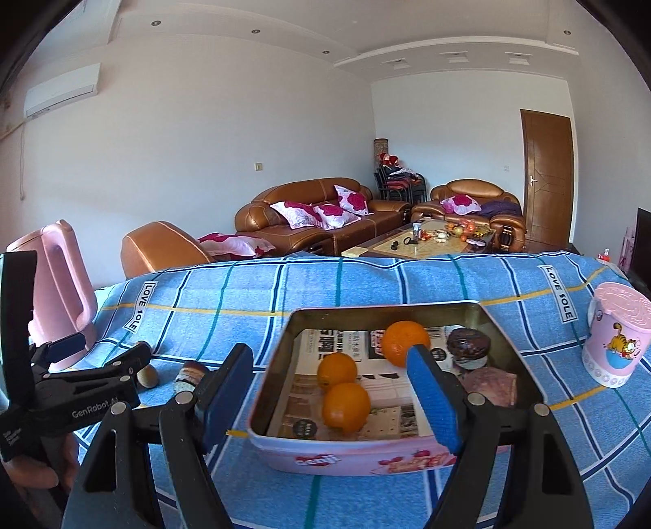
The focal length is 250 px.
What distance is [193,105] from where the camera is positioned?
5.629 ft

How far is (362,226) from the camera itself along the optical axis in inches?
97.89

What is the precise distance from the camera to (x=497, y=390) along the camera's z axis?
0.411 ft

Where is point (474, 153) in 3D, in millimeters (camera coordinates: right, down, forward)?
(2304, -1999, 3074)

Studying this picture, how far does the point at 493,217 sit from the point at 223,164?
313.1 cm

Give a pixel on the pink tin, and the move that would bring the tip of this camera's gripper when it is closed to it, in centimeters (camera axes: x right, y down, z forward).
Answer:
[366,456], offset (2.1, 6.4, -1.4)

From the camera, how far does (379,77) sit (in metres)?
3.334

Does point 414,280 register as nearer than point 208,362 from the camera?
No

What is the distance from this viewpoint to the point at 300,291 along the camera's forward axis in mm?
308

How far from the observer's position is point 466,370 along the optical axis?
17.2 cm

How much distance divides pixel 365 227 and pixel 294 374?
2.389m

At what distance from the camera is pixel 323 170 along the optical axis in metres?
3.201

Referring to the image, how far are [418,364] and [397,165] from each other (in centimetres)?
432.7

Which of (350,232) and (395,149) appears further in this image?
(395,149)

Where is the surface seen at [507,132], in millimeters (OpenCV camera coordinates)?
(2764, -2266, 2590)

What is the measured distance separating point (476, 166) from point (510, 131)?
2.931 ft

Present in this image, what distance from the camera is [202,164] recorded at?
2.001 metres

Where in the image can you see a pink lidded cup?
(616,334)

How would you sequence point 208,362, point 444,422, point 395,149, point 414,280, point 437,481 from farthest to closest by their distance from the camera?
point 395,149, point 414,280, point 208,362, point 437,481, point 444,422
